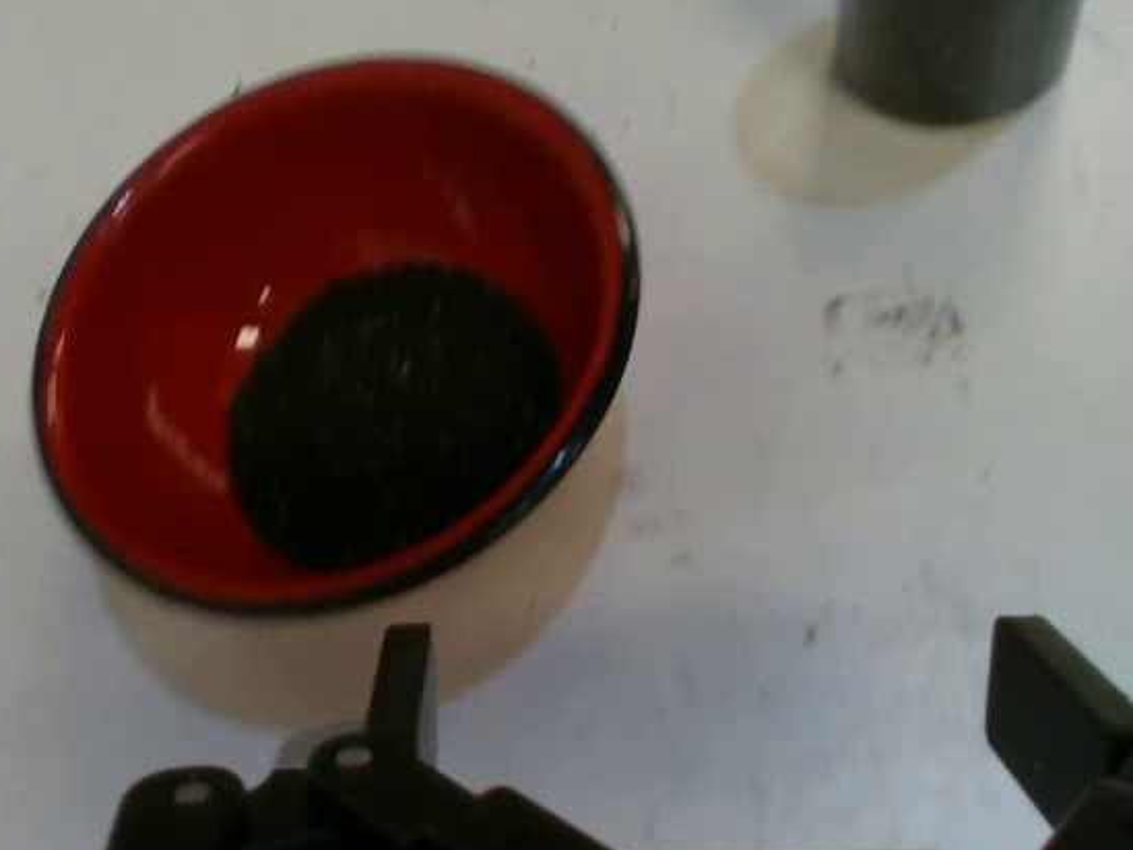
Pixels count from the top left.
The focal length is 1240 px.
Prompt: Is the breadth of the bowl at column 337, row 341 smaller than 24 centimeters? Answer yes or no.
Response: Yes.

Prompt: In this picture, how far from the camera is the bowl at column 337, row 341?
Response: 36.2 centimeters.

